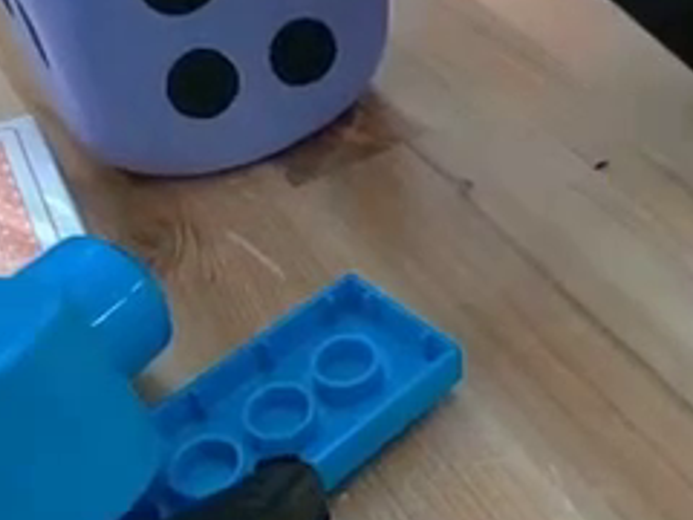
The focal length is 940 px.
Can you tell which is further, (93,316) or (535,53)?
(535,53)

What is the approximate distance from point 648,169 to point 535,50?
6.3cm

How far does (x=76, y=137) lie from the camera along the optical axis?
24.9 cm

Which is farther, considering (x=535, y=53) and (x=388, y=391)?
(x=535, y=53)

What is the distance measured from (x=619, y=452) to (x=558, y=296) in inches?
1.70

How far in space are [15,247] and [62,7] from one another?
1.98 inches

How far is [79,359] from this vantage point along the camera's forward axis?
150 millimetres

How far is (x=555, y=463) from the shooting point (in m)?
0.173

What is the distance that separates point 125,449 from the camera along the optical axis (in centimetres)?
15.4

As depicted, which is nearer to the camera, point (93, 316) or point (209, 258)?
point (93, 316)

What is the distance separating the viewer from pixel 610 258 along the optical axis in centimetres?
21.0

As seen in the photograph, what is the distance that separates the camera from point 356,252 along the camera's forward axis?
223 mm

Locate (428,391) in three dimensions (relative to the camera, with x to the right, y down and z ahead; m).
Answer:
(0.016, 0.025, 0.178)

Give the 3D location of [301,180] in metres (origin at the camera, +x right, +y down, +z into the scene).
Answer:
(-0.010, -0.019, 0.245)

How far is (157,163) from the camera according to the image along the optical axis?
241 mm

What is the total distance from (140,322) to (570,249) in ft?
0.313

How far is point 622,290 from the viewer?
20.3cm

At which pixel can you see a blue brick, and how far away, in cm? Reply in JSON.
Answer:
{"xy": [53, 423], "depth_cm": 14.4}
